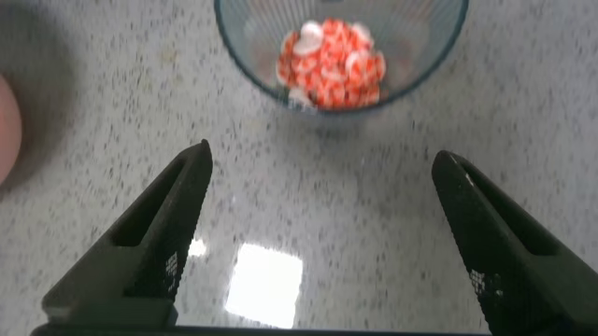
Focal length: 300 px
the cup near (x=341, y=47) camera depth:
18.2 centimetres
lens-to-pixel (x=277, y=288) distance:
21.0 centimetres
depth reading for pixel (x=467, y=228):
9.9 centimetres
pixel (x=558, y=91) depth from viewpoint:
19.5 centimetres
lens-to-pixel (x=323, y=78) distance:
18.4 centimetres
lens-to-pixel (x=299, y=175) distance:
20.9 centimetres
